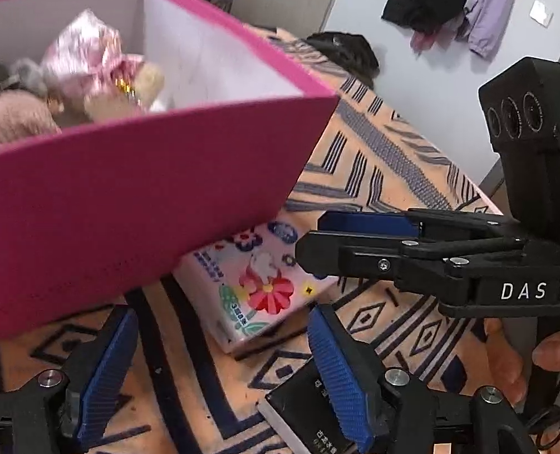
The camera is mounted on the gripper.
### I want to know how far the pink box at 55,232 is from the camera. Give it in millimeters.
The camera is 97 mm from the pink box at 55,232.

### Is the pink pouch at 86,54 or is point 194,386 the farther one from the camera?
The pink pouch at 86,54 is farther.

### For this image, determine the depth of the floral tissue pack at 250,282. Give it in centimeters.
Estimated at 16.5 cm.

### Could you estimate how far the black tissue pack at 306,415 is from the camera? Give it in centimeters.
Roughly 14.0 cm.

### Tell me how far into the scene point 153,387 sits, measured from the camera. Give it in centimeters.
It's roughly 13.9 cm from the lens.

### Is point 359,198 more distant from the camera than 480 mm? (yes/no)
No.

